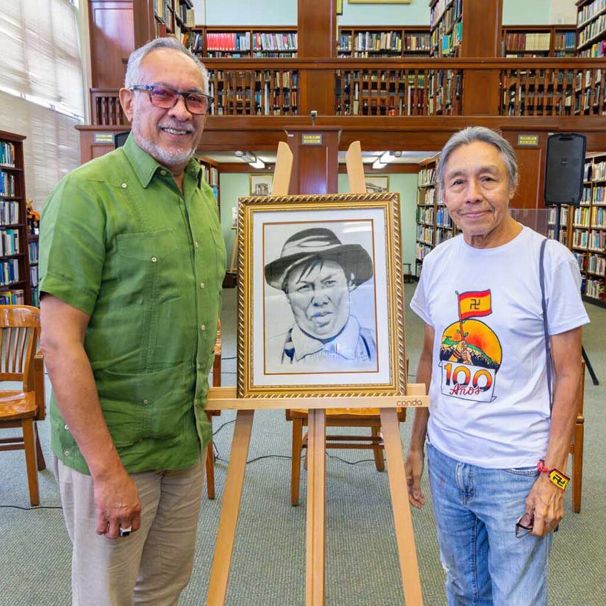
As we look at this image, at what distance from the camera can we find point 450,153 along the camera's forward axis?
1.20 m

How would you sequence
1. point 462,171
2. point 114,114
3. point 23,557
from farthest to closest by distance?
1. point 114,114
2. point 23,557
3. point 462,171

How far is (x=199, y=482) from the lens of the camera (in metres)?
1.34

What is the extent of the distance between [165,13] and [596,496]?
695 centimetres

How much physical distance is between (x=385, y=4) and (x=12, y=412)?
9.70m

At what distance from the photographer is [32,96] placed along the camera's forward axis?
264 inches

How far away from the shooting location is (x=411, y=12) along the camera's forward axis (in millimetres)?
9680

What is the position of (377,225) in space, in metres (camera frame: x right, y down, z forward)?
(0.18, -0.19, 1.31)

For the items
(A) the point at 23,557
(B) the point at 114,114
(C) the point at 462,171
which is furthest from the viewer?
(B) the point at 114,114

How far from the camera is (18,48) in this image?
6297mm

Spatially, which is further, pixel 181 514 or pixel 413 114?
pixel 413 114

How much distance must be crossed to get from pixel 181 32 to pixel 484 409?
795 centimetres

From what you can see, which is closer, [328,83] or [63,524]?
[63,524]

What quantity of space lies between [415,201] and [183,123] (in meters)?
10.4

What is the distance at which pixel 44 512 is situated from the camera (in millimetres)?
2453

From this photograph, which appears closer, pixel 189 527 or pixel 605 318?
pixel 189 527

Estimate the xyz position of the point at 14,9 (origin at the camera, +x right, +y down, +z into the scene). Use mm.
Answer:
(-3301, -3362, 6152)

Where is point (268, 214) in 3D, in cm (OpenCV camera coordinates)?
(-9, -22, 134)

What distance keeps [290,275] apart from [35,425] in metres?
2.07

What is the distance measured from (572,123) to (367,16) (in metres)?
5.22

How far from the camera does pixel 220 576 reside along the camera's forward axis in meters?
1.27

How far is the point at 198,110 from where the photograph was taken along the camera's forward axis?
46.7 inches

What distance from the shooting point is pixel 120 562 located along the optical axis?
1.14 m
